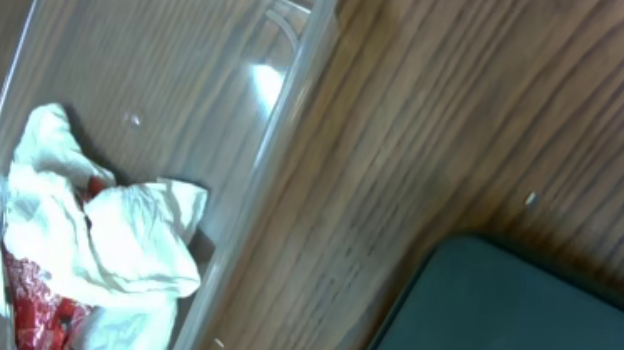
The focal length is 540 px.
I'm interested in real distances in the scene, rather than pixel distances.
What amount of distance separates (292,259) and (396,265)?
2.01 inches

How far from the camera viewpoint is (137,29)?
0.909ft

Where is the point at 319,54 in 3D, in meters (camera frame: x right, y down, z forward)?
(0.003, -0.058, 0.265)

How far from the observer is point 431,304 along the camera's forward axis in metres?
0.26

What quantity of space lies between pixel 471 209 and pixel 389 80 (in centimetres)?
7.1

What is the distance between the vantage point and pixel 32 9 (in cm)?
28.5

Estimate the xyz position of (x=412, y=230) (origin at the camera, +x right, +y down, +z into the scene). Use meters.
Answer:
(0.047, 0.027, 0.266)

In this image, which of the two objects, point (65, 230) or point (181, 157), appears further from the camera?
point (181, 157)

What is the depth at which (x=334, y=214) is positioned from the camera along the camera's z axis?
10.68 inches

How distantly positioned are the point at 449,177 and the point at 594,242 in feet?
0.22

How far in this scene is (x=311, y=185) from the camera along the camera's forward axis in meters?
0.27

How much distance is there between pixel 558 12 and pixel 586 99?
39 mm

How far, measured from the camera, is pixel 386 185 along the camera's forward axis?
26.7cm

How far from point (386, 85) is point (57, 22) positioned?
17.8cm

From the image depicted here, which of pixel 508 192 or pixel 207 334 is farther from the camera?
pixel 207 334

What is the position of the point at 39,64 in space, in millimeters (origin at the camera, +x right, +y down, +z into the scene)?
(-151, -62, 287)

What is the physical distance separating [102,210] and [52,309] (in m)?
0.06

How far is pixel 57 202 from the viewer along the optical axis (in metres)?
0.25

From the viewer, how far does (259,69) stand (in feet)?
0.89

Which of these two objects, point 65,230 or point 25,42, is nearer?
point 65,230

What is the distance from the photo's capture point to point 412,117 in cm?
26.2
